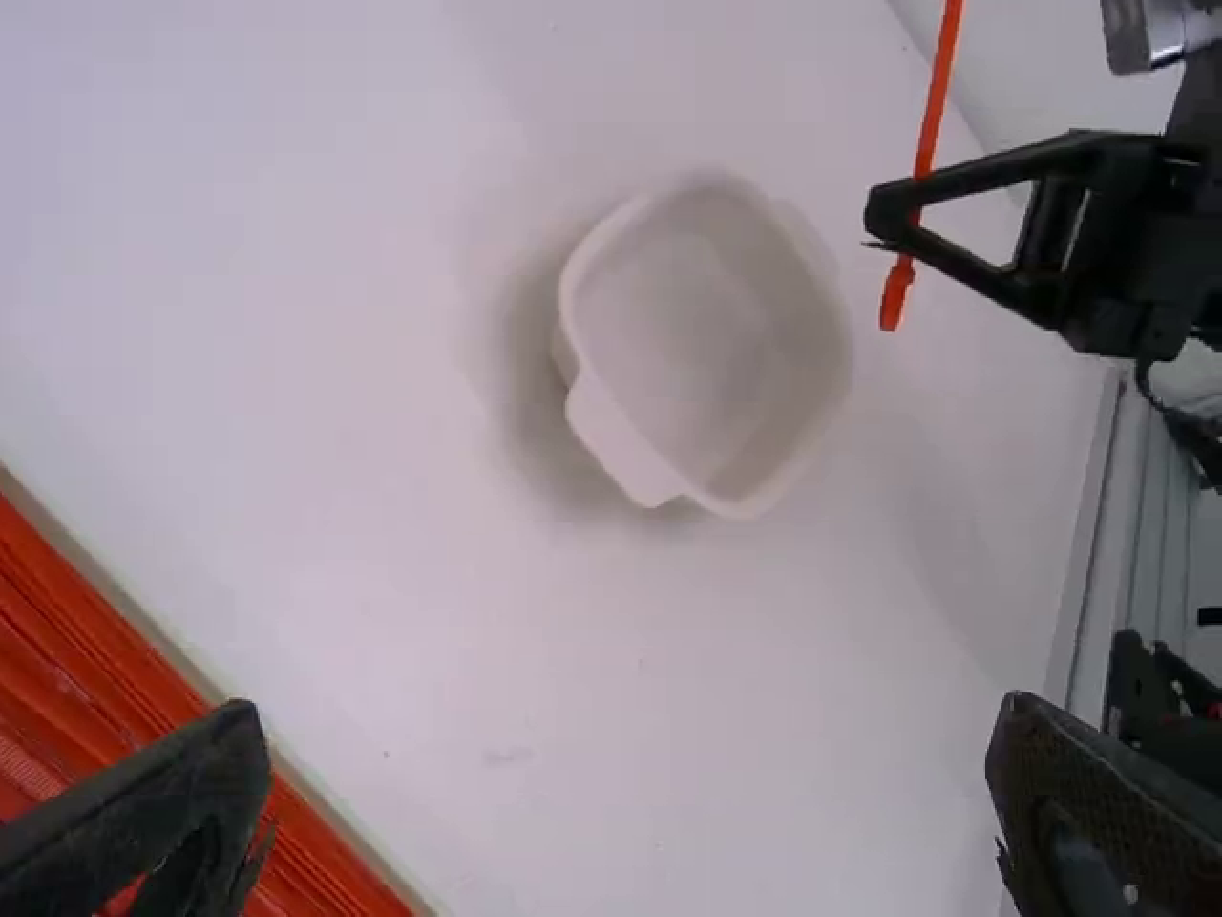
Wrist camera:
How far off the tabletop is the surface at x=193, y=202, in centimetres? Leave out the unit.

0.0

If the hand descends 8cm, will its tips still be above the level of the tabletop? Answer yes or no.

Yes

